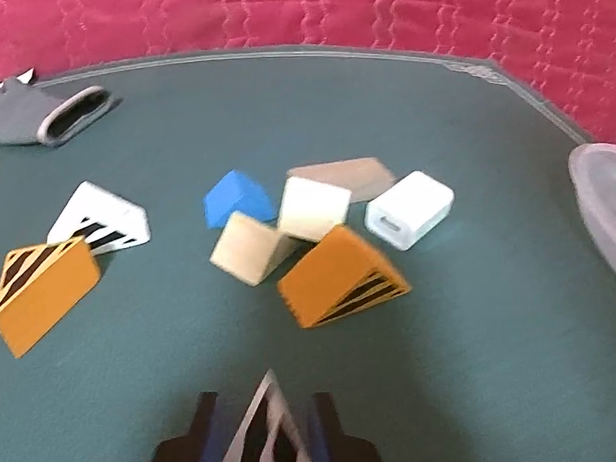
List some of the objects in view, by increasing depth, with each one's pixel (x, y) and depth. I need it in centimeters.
- orange striped triangular block: [344, 275], 17.9 cm
- white rectangular block: [309, 209], 19.6 cm
- beige wooden block: [247, 249], 20.4 cm
- white rectangular block: [107, 221], 20.5 cm
- white rectangular block: [400, 216], 21.0 cm
- blue block: [236, 192], 22.4 cm
- beige wooden block: [366, 179], 24.2 cm

